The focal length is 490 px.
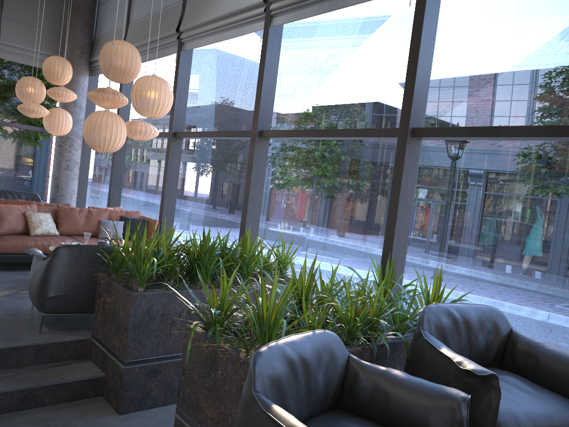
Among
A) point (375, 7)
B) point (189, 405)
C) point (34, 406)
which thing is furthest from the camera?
point (375, 7)

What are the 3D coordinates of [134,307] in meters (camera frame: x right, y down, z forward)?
(-1.08, 0.68, 3.54)

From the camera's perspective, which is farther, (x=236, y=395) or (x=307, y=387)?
(x=236, y=395)

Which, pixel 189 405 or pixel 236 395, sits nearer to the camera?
pixel 236 395

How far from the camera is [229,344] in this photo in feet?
8.23

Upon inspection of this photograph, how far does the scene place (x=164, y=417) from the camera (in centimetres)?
362

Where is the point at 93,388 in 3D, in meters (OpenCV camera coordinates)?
(-1.46, 1.34, 3.78)

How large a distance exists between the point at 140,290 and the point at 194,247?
0.67m

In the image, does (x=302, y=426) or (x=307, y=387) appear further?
(x=307, y=387)

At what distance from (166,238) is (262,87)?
2.25 meters

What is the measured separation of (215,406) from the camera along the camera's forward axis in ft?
8.68

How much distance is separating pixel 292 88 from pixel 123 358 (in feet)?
10.9

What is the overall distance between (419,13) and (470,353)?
8.71 ft

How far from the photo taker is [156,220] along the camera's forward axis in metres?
7.15

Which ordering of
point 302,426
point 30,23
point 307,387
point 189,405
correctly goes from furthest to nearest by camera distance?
point 30,23, point 189,405, point 307,387, point 302,426

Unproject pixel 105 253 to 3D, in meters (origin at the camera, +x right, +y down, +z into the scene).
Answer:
(-1.52, 0.34, 4.20)

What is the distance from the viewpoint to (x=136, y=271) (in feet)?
12.0

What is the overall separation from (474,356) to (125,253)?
2732 millimetres

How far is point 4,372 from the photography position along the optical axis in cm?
363

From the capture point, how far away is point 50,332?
160 inches

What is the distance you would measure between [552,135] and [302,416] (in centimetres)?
240

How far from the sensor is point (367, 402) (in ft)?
7.83

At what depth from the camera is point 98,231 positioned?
23.0 feet
